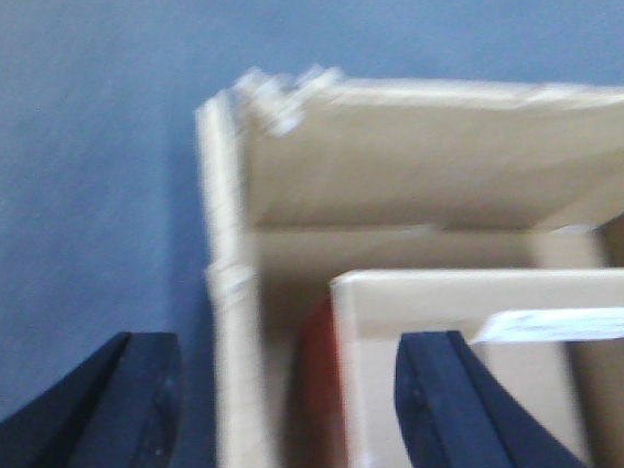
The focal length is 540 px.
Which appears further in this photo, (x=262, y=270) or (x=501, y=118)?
(x=262, y=270)

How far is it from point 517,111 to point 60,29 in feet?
1.338

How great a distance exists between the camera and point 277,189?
1.160 ft

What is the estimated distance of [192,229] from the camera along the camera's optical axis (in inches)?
16.20

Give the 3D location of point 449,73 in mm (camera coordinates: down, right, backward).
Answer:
(-159, 135, -538)

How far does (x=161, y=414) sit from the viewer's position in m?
0.092

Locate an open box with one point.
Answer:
[235, 302]

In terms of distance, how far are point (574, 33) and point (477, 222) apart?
0.975ft

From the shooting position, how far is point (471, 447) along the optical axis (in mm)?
79

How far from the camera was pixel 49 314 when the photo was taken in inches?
14.67

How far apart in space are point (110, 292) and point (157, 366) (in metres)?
0.314

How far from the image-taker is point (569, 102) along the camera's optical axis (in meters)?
0.281

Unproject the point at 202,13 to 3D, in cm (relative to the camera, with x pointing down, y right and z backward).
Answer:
(-21.6, -10.7, -52.0)

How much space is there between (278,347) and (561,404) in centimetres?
20.1

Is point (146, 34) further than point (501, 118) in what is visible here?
Yes

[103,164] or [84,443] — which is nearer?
[84,443]

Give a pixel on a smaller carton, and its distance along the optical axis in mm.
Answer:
[475,292], 273 mm

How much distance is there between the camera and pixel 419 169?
13.33 inches

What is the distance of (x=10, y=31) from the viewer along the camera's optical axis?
47.3 centimetres
